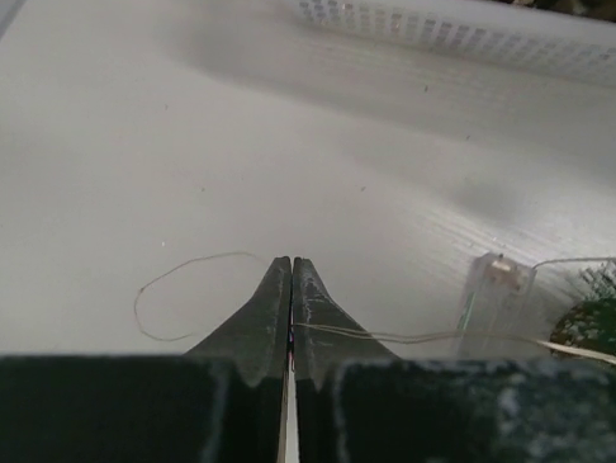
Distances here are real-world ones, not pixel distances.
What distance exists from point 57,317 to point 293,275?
0.284m

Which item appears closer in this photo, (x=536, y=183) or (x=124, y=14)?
(x=536, y=183)

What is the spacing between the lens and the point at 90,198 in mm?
364

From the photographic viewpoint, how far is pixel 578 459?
0.103 ft

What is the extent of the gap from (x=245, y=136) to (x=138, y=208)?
9.4cm

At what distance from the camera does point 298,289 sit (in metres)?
0.116

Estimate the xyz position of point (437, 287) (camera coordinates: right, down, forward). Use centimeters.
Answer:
(8.7, 3.7, 33.5)

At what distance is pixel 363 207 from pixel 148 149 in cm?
16.6

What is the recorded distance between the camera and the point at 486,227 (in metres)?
0.340

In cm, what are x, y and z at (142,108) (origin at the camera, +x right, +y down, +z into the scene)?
(-12.8, -9.5, 37.5)

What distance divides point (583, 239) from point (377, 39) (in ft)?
0.665

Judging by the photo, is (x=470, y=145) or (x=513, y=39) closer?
(x=513, y=39)

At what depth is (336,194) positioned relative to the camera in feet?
1.152

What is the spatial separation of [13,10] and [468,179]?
39.4cm

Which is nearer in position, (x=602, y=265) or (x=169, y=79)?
(x=602, y=265)

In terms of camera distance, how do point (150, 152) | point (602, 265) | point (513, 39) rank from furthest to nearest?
1. point (150, 152)
2. point (602, 265)
3. point (513, 39)

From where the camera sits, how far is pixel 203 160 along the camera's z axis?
0.363m

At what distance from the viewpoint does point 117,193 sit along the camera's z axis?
0.363 m

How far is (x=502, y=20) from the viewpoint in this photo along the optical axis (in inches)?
10.12

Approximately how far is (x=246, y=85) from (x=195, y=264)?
14.0 centimetres

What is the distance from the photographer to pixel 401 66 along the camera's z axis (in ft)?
1.198

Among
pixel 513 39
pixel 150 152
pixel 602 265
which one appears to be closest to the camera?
pixel 513 39

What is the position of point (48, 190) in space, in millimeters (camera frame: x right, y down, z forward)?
(-196, -31, 368)
